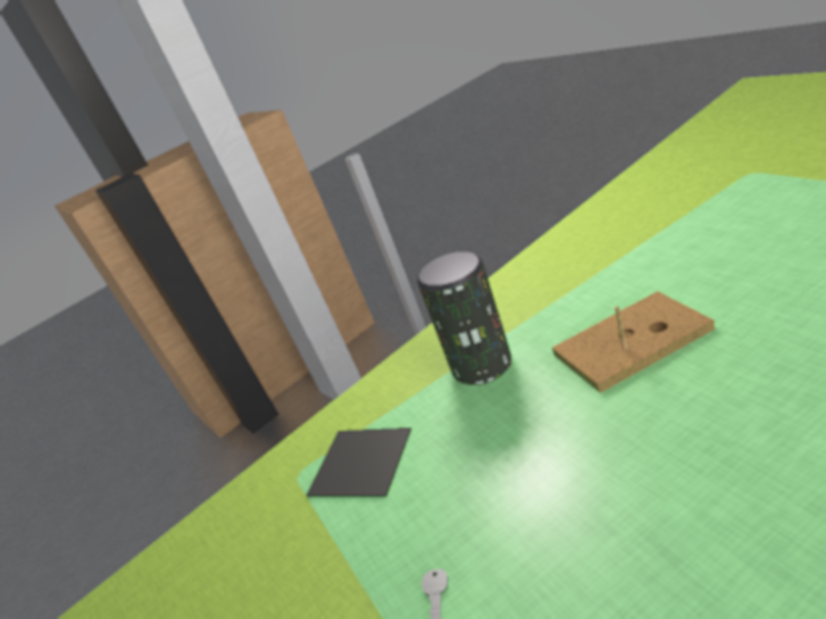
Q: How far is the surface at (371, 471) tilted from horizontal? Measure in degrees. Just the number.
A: 0
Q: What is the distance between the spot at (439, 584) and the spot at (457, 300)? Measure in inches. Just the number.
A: 9.4
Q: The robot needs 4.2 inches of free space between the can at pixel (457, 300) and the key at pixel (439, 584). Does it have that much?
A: yes
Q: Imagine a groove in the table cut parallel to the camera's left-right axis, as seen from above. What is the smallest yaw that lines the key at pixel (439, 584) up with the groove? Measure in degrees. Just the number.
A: 87
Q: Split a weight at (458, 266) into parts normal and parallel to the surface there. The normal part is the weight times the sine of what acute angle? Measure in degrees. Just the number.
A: 90
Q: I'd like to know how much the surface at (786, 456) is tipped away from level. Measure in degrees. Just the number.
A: 0
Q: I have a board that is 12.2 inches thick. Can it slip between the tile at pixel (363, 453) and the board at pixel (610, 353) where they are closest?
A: no
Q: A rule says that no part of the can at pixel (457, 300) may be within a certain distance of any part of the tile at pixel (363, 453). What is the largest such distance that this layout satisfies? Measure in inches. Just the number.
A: 2.8
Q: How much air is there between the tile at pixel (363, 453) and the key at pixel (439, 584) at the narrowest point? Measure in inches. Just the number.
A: 3.6
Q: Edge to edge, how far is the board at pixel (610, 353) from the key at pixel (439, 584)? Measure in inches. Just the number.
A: 8.4
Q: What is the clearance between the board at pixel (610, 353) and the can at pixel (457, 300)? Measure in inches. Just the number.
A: 1.6
